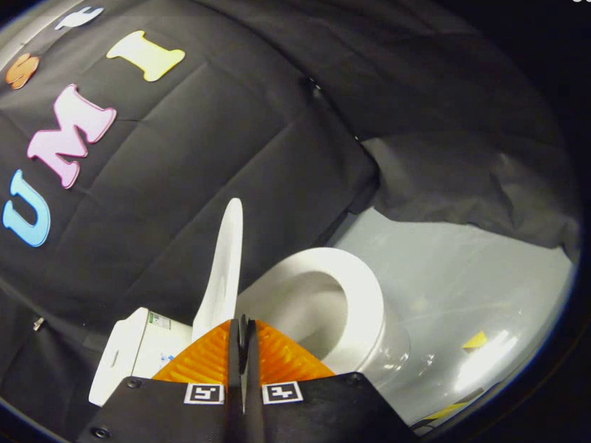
What is the distance between point column 415, row 141 and point column 391, row 94, measured point to point (cm)?
My estimate is 19.7 cm.
How far does point column 413, row 129 lie from the point of view of this shot (cm)?
About 63.4 cm.
Q: distance between point column 284, row 76 and point column 334, row 384 (cm)?
approx 83.2 cm
Could you check which is nearer to the camera, point column 415, row 141 or point column 334, row 384?
The closer one is point column 334, row 384.
Judging from the image, how far is point column 234, row 182 from point column 413, row 129 (cm)?
Somewhere around 62.2 cm.
Which of point column 391, row 94 or point column 186, row 259 is the shorter distance from the camera?
The closer one is point column 391, row 94.
